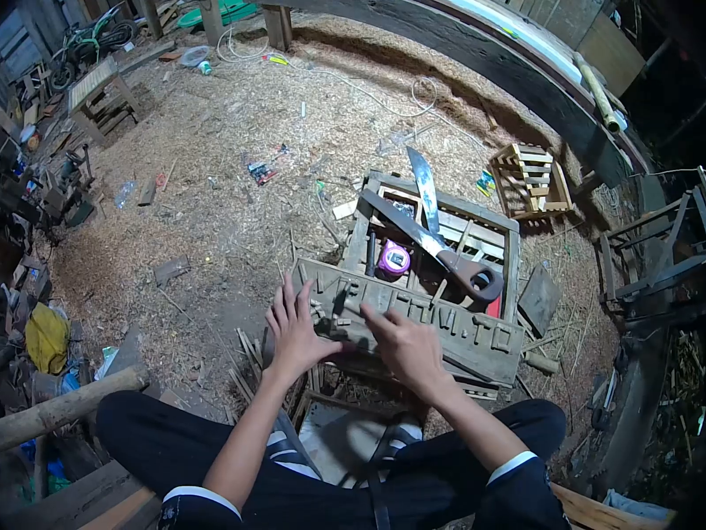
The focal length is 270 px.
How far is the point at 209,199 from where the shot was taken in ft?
3.051

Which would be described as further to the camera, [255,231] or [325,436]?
[255,231]

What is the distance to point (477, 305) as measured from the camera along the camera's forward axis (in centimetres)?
51.8

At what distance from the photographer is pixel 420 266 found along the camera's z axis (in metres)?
0.551

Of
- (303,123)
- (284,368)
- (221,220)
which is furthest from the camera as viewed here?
(303,123)

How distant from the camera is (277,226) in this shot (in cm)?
92.9

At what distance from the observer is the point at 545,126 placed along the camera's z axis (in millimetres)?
1106

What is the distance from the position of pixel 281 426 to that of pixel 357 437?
0.638ft

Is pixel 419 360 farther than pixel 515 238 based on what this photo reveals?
No

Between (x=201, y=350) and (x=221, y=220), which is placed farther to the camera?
(x=221, y=220)

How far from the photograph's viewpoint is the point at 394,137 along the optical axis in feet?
3.524

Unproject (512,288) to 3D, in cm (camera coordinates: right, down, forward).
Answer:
(36.0, 5.0, 53.6)

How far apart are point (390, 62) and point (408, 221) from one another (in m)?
1.158

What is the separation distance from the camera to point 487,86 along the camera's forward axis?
112.2 cm

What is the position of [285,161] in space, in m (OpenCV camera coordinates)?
(-0.260, -0.407, 0.984)

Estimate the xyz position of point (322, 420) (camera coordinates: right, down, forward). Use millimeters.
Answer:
(-70, 374, 577)

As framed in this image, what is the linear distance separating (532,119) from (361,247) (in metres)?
1.374

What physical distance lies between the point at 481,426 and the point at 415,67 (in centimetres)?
151.6

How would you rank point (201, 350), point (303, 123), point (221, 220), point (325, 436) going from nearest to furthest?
point (325, 436) < point (201, 350) < point (221, 220) < point (303, 123)

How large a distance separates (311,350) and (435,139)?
42.29 inches

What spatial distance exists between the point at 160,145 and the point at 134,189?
26.1cm

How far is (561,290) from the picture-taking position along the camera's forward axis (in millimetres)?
1013

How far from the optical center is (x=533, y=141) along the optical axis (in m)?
1.091
